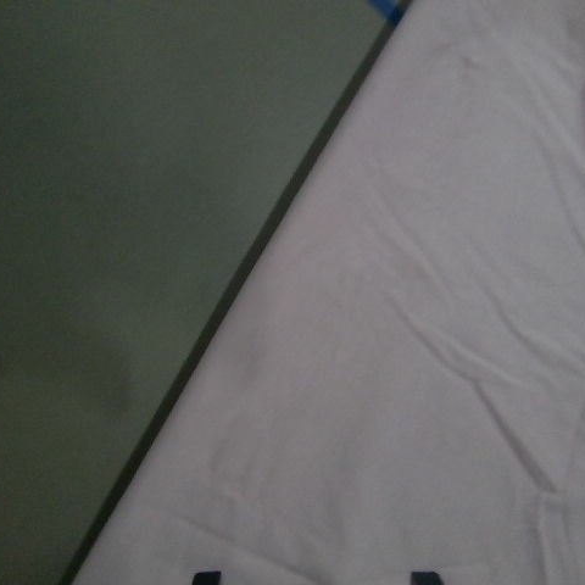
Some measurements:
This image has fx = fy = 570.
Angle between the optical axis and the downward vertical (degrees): 20 deg
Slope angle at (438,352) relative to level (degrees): 4 deg
